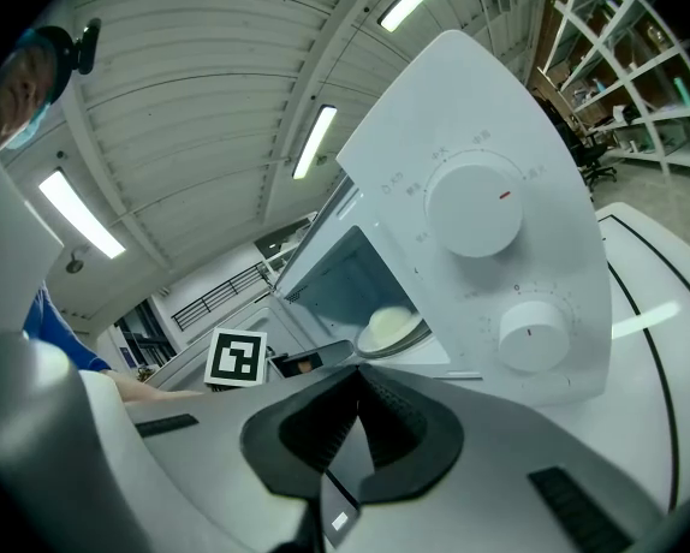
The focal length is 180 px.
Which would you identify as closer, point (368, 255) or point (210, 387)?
point (210, 387)

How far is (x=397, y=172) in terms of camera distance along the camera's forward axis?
8.4 centimetres

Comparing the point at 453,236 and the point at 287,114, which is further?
the point at 287,114

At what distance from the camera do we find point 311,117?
6.340 feet

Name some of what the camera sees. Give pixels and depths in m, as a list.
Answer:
- dish [390,326]: 0.295 m

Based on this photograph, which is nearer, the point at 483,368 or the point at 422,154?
the point at 422,154

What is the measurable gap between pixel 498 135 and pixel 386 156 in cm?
5.3

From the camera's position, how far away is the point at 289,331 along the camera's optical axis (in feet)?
1.22

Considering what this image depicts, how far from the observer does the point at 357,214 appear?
154 mm

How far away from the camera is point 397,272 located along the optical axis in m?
0.16

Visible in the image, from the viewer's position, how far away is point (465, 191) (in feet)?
0.19

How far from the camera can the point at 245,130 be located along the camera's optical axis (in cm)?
159.6

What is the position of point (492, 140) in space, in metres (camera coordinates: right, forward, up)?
(0.056, 0.048, 0.054)

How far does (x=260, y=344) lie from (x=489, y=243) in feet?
0.74

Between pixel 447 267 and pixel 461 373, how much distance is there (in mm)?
149

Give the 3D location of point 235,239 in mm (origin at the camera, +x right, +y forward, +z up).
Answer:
(-2083, 3160, 689)

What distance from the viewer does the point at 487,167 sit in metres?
0.05

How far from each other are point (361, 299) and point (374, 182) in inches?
17.16
